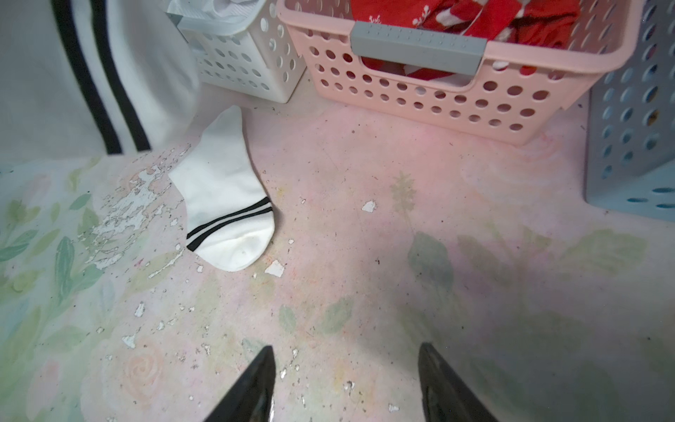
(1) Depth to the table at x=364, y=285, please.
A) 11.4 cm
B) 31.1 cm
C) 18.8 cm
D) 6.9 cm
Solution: C) 18.8 cm
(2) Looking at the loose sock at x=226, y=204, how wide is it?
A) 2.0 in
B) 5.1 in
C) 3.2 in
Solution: C) 3.2 in
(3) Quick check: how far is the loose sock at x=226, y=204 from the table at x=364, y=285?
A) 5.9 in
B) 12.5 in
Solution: A) 5.9 in
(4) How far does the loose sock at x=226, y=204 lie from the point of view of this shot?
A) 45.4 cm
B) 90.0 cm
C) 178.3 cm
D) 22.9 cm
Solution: D) 22.9 cm
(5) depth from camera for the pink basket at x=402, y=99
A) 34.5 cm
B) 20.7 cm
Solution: B) 20.7 cm
